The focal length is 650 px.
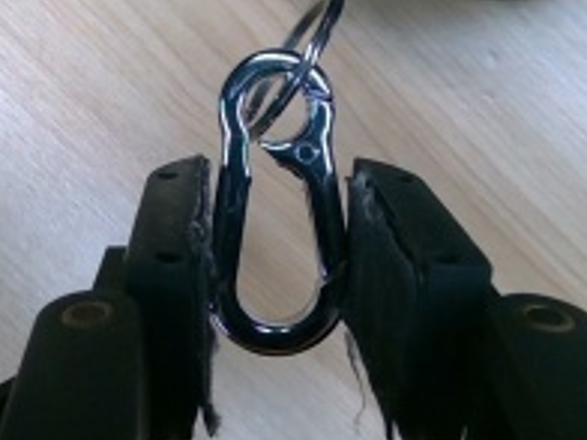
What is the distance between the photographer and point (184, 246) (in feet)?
0.257

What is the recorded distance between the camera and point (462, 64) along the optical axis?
15.4 cm

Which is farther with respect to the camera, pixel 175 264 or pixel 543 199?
pixel 543 199

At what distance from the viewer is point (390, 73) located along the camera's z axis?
153mm

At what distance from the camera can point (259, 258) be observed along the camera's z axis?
159 mm

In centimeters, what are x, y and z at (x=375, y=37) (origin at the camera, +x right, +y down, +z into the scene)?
(1.9, -4.2, 15.1)

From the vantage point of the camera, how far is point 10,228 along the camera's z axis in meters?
0.152

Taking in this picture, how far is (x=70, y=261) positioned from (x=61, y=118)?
0.115 ft

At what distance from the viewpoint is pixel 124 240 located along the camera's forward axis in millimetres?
155

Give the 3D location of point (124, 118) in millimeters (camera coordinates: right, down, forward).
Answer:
(-40, -24, 149)

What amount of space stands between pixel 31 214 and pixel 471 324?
112 millimetres

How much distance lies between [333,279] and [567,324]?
33 mm

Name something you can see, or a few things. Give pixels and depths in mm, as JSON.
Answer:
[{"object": "carabiner clip", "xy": [274, 214], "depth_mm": 157}]

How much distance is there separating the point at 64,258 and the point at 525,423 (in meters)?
0.120

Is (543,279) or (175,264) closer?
(175,264)

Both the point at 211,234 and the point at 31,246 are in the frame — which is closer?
the point at 211,234

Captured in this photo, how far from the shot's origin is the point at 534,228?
164 mm

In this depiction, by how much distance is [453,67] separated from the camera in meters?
0.154
